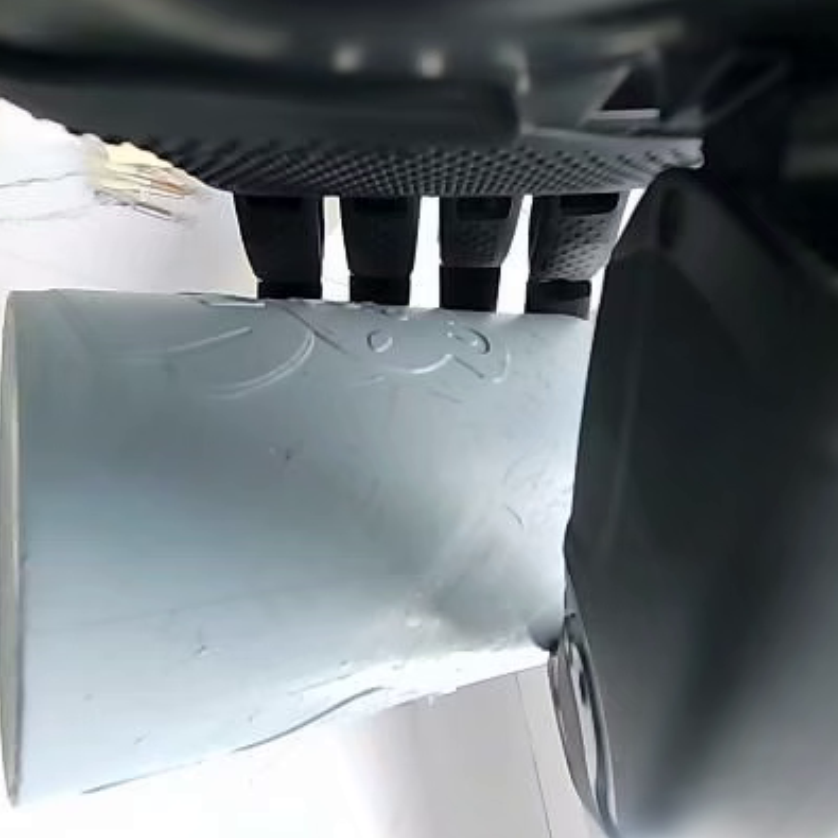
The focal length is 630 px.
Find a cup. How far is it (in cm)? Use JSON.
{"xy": [268, 531], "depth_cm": 8.1}
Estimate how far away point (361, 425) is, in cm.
8.9
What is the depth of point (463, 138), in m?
0.061
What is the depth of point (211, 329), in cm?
8.9
